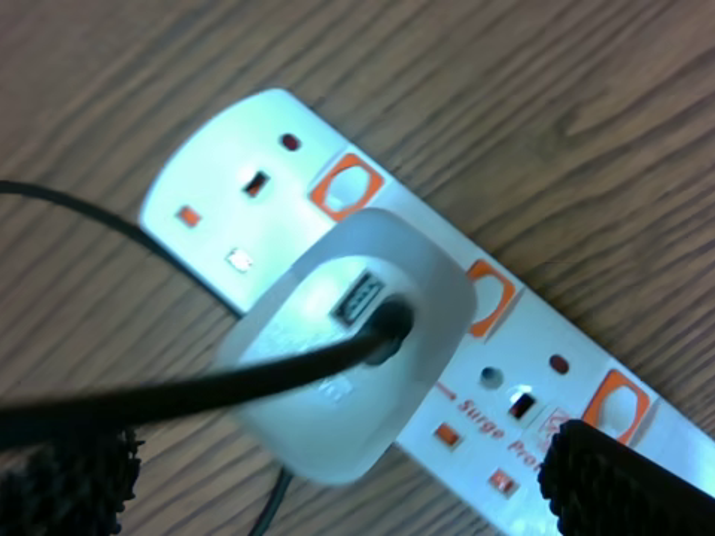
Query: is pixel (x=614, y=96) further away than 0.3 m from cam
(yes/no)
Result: no
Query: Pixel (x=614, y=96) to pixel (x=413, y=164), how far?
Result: about 0.074 m
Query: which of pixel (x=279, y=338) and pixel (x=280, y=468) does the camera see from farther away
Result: pixel (x=280, y=468)
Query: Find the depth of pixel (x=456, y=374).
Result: about 0.150 m
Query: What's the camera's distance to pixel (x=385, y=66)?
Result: about 0.176 m
